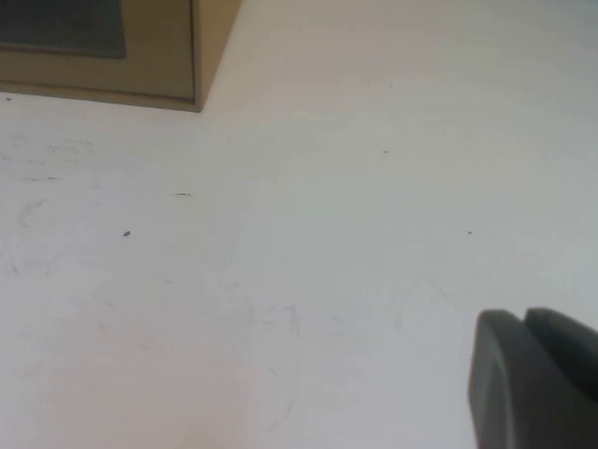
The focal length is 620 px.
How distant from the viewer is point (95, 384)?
0.850ft

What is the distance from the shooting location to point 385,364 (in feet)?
0.913

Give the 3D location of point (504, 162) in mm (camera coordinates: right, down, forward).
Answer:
(136, -41, 418)

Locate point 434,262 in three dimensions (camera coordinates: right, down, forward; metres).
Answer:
(0.073, 0.021, 0.334)

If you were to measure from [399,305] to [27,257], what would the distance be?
191mm

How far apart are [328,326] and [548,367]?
210 mm

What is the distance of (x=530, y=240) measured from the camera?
0.355 meters

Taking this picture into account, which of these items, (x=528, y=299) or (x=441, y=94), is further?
(x=441, y=94)

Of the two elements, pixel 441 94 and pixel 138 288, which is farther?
pixel 441 94

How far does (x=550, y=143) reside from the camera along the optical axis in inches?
17.41

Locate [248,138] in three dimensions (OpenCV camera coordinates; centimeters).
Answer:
(-3.5, -5.8, 42.2)

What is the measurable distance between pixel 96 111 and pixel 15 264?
0.161 m

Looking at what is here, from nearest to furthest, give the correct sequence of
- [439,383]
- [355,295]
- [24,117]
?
[439,383] → [355,295] → [24,117]

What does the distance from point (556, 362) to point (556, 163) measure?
36.5cm

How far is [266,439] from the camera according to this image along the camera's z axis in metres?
0.245

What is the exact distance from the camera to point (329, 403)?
0.853 ft

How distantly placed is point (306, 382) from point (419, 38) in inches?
15.96

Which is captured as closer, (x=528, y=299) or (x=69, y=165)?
(x=528, y=299)

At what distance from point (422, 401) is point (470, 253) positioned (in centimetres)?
10.6

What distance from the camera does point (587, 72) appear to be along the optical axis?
1.770 feet

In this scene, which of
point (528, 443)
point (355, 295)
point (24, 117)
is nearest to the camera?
point (528, 443)

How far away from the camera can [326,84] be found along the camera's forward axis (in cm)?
49.3

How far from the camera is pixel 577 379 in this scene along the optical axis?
0.083 metres
